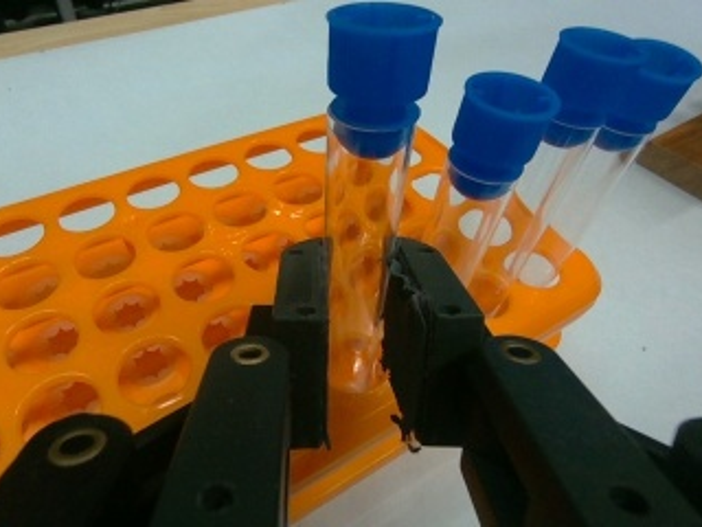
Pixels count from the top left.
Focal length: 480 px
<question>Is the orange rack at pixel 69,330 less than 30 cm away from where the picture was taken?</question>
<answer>Yes.</answer>
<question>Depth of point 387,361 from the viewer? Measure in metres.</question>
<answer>Approx. 0.095 m.</answer>
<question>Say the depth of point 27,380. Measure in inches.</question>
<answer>Approx. 4.4 in.</answer>
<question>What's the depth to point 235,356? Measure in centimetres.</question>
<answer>Approx. 7.0 cm.</answer>
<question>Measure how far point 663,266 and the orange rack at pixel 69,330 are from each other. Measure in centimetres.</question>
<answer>Approx. 24.5 cm.</answer>
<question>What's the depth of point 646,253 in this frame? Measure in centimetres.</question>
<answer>Approx. 23.5 cm.</answer>
